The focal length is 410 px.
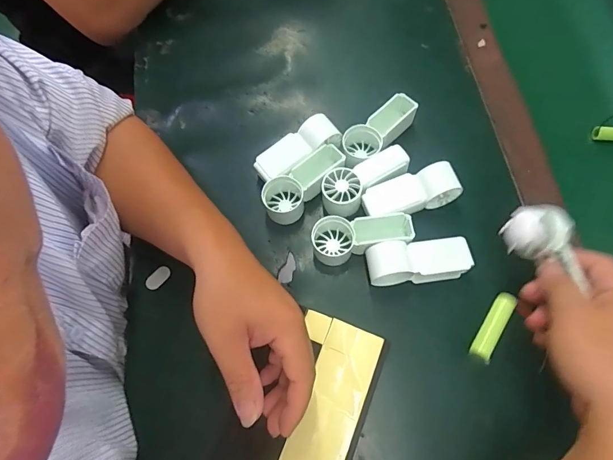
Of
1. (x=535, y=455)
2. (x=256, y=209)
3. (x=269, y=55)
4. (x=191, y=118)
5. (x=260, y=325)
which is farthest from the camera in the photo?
(x=269, y=55)

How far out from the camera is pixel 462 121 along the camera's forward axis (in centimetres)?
46.3

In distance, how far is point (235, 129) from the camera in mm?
468

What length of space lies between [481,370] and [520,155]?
0.22m

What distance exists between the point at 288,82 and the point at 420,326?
1.067 ft

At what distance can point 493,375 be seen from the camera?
36.3cm

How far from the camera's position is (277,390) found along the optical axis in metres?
0.33

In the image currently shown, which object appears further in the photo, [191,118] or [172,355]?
[191,118]

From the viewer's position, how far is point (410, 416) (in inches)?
14.74

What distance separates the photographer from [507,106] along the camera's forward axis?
0.45 meters

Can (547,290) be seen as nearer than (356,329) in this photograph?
Yes

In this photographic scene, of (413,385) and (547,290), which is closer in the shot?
(547,290)

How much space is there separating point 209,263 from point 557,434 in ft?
1.04

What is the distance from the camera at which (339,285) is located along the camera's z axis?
1.307 feet

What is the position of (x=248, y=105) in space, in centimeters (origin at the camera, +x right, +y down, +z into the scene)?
(-6.8, -14.4, 47.6)

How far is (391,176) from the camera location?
0.40m

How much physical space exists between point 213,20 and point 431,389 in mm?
523

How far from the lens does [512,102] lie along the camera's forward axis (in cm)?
45.3

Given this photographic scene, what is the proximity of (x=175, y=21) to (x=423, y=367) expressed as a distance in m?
0.51

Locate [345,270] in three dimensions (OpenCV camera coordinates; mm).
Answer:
(38, 40, 399)

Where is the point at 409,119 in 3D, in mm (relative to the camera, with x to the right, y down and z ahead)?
(110, -118, 435)

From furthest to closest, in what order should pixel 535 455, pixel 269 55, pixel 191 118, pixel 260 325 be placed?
1. pixel 269 55
2. pixel 191 118
3. pixel 535 455
4. pixel 260 325

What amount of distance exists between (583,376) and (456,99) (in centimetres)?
32.9
